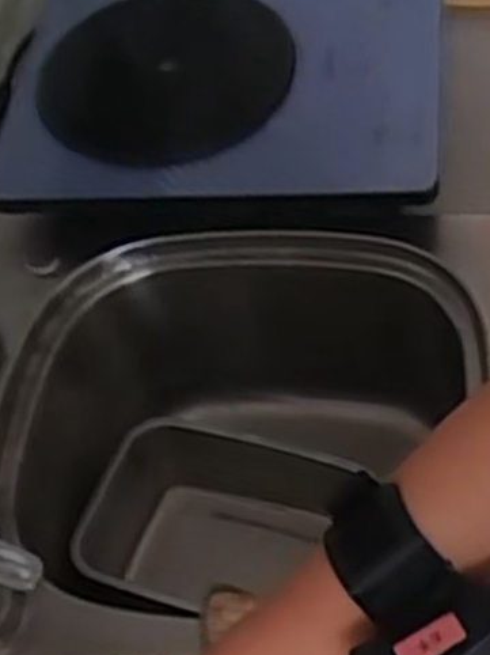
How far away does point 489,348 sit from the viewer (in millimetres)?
705

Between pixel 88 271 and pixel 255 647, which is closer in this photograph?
pixel 255 647

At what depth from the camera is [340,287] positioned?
797mm

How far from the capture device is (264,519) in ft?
2.838

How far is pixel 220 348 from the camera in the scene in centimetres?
88.1

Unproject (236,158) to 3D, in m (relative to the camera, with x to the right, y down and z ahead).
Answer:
(-0.005, -0.126, 0.784)

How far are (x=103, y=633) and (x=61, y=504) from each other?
20.7cm

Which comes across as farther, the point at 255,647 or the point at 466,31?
the point at 466,31

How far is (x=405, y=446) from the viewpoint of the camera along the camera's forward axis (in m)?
0.877

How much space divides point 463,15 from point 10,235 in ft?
1.372

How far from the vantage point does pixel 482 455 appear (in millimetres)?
361

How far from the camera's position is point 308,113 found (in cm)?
79.8

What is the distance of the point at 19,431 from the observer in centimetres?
75.3

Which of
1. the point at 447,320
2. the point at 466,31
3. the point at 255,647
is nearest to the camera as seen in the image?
the point at 255,647

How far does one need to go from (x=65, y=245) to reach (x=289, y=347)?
0.194 m

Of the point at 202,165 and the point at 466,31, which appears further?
the point at 466,31

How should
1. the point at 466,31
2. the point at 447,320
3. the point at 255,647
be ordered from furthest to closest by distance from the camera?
the point at 466,31 → the point at 447,320 → the point at 255,647

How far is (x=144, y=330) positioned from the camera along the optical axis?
0.829 metres

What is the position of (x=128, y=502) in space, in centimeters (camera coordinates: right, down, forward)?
(-9.7, 14.7, 89.2)

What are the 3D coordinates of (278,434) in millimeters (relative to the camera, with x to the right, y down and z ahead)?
(30, 92, 900)

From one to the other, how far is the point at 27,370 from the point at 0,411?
0.039 metres

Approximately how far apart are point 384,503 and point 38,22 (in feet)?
2.319

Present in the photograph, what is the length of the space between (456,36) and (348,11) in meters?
0.096
